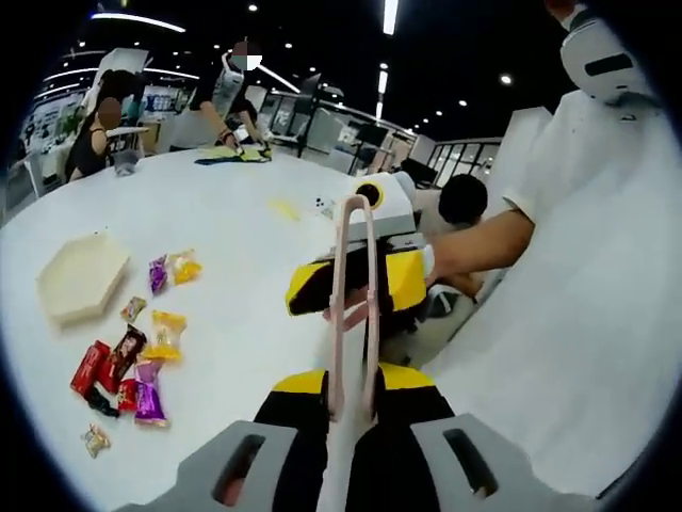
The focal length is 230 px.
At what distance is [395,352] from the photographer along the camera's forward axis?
4.473 ft

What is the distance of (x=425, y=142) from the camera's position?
5.517 m

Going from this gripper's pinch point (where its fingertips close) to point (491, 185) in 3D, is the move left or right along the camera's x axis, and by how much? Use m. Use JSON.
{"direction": "right", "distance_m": 1.790}

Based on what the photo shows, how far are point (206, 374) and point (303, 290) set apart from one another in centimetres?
19.8

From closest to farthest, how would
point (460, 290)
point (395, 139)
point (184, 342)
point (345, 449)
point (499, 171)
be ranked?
point (345, 449)
point (184, 342)
point (460, 290)
point (499, 171)
point (395, 139)

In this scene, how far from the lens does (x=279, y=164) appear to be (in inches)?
49.00

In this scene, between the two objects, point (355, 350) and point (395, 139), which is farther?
point (395, 139)

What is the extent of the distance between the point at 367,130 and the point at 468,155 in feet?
9.306

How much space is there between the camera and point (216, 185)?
2.180ft

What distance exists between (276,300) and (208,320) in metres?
0.119

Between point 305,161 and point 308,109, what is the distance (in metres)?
0.558

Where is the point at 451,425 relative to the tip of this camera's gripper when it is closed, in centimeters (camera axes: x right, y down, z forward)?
(3.4, -0.1, -7.4)

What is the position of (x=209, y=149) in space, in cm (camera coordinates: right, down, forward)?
(-86.5, -70.4, 109.6)

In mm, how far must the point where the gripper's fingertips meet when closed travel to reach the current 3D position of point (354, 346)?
219

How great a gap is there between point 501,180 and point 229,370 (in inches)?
114.19

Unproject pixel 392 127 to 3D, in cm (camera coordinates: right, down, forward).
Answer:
(122.1, -361.2, 520.9)

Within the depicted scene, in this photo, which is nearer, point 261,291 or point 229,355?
point 229,355

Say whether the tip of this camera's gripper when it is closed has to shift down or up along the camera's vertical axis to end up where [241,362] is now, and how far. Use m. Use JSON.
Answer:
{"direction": "down", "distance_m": 0.072}

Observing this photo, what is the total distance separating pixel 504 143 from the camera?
7.011ft

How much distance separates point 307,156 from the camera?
5.213m

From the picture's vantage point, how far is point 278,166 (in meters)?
1.196

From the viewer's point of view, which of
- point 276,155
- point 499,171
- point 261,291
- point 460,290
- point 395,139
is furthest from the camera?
point 395,139

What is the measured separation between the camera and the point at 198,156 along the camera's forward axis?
0.918 m

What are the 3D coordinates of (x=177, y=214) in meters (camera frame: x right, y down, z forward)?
(-0.417, -0.116, 0.432)

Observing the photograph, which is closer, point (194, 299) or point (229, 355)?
point (229, 355)

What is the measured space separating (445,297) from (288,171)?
3.710 feet

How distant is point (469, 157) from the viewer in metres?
4.462
